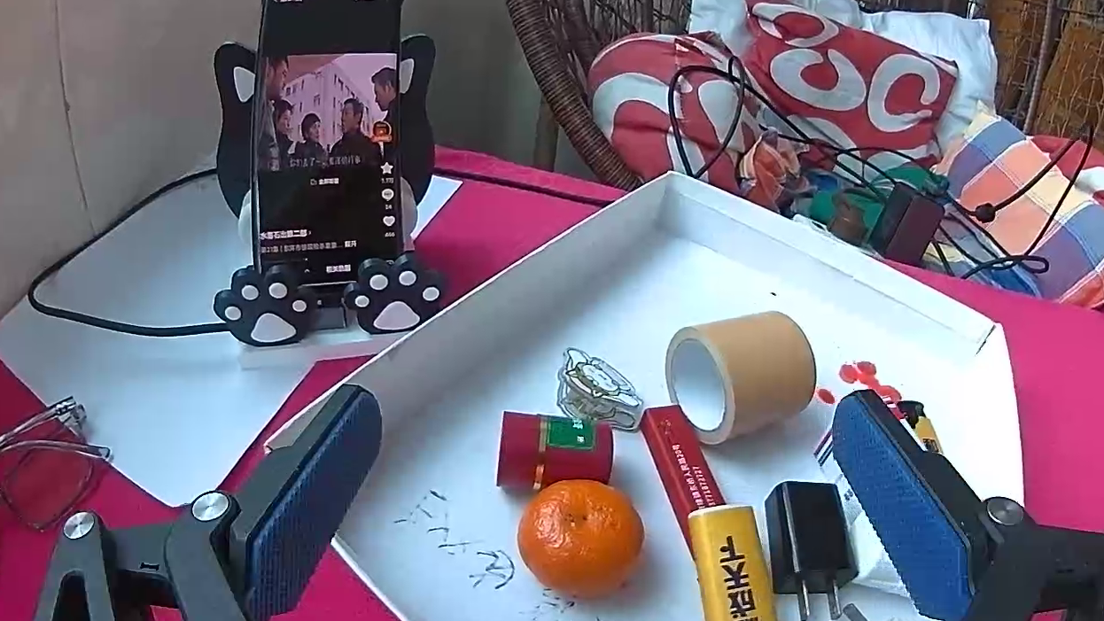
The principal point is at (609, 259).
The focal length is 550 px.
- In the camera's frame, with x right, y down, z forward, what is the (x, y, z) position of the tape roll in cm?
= (5.2, 5.1, 20.5)
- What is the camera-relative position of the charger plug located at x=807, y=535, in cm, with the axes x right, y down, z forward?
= (7.5, 10.6, 17.1)
